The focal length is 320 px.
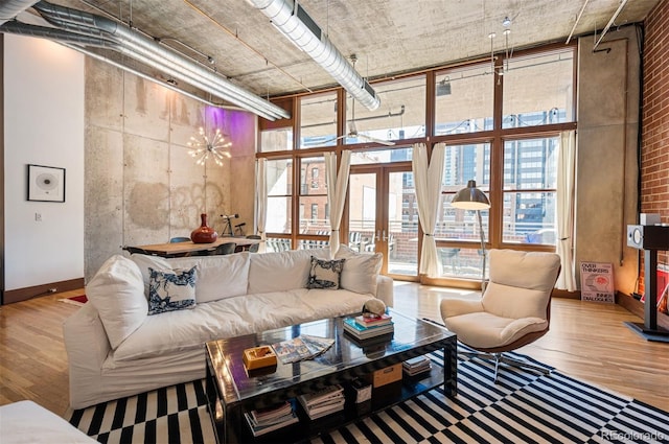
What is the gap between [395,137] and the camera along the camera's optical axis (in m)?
6.45

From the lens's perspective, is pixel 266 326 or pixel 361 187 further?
pixel 361 187

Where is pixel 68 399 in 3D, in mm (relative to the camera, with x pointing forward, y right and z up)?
(2279, -1884, -1259)

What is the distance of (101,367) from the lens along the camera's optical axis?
2.16m

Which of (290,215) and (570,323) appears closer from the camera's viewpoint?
(570,323)

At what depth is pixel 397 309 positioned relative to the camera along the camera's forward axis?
4527mm

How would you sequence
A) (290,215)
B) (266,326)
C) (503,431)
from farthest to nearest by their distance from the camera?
(290,215) → (266,326) → (503,431)

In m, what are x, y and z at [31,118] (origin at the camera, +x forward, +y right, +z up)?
(4.67, -4.39, 1.50)

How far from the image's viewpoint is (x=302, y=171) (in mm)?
7484

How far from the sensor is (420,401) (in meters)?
2.30

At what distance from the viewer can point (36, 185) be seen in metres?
4.75

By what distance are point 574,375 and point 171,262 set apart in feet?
12.2

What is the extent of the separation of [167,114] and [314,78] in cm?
310

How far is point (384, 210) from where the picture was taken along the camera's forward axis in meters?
6.54

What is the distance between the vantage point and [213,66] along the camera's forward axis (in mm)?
6219

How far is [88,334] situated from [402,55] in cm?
575

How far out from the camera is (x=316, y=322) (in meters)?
2.60

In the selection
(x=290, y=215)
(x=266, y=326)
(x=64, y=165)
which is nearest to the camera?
(x=266, y=326)

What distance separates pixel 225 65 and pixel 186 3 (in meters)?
1.92

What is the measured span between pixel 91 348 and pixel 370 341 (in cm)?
187

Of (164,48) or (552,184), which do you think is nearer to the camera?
(164,48)

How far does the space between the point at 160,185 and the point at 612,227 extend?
7969mm

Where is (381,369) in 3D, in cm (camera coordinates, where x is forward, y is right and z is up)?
(202, 29, -93)
